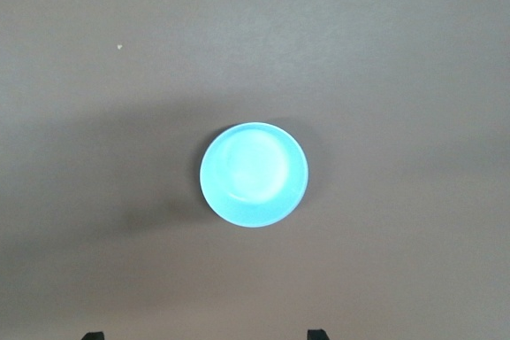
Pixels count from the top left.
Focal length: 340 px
The lateral correction needed for the blue bowl at (254, 171) is to the right.
The blue bowl at (254, 171) lies ahead of the gripper tips, along the gripper axis, by 26.0 centimeters.
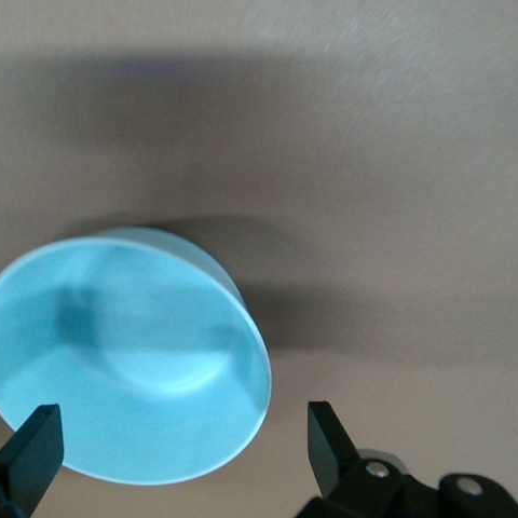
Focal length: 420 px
The lateral correction needed for the blue bowl at (122, 326) is to the left.
The blue bowl at (122, 326) lies ahead of the gripper tips, along the gripper axis, by 4.9 centimeters.
